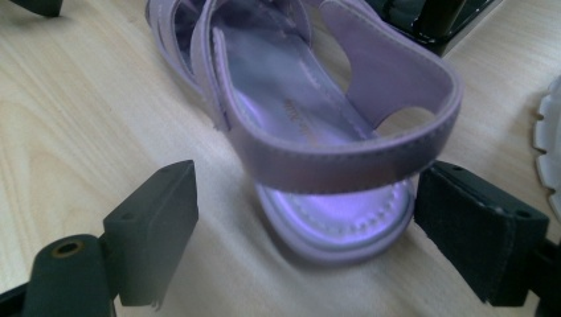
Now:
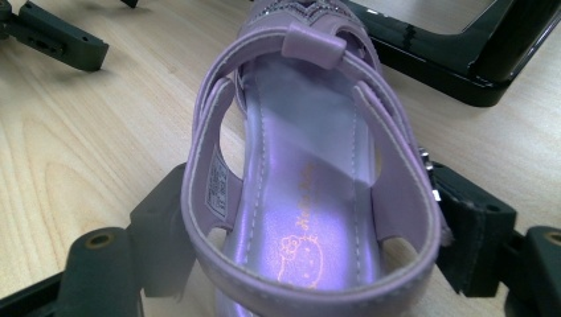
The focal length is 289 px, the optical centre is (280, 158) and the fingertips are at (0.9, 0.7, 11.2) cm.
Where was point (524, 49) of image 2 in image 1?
[458, 5]
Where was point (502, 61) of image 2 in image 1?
[439, 18]
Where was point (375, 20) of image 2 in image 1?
out of view
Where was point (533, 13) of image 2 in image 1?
out of view
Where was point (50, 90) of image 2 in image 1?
[7, 34]
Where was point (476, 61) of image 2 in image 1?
[418, 18]
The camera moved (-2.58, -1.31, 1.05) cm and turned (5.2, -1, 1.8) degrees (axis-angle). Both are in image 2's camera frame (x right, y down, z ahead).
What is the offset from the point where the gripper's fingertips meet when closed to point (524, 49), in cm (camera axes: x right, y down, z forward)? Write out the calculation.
Match in image 1: (458, 5)
Lens distortion: small
Corrected for the turn = (458, 5) rotated by (-5.2, 1, -1.8) degrees = (453, 30)
Parallax in x = 453 - 524 = -71 px
Pixels from centre = 453 - 280 = 173 px
Depth = (focal length · move right - pixels from centre · move ahead) / parallax = (289 · (-2.58) - 173 · 1.05) / (-71) = (-745.62 - 181.65) / (-71) = -927.27 / (-71) = 13.1 cm
Right of the camera ≈ 11.2 cm
Down from the camera ≈ -5.0 cm
Offset = (right, down, depth) - fingertips = (11.2, -5.0, 13.1) - (0.9, 0.7, 11.2) = (10.3, -5.7, 1.9) cm
Would the fingertips close on that exact spot? no
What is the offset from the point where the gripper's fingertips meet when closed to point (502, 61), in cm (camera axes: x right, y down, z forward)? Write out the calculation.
Match in image 1: (439, 18)
Lens distortion: small
Corrected for the turn = (439, 18) rotated by (-5.2, 1, -1.8) degrees = (435, 43)
Parallax in x = 435 - 502 = -67 px
Pixels from centre = 435 - 280 = 155 px
Depth = (focal length · move right - pixels from centre · move ahead) / parallax = (289 · (-2.58) - 155 · 1.05) / (-67) = (-745.62 - 162.75) / (-67) = -908.37 / (-67) = 13.6 cm
Right of the camera ≈ 10.6 cm
Down from the camera ≈ -4.6 cm
Offset = (right, down, depth) - fingertips = (10.6, -4.6, 13.6) - (0.9, 0.7, 11.2) = (9.7, -5.3, 2.4) cm
Would the fingertips close on that exact spot? no
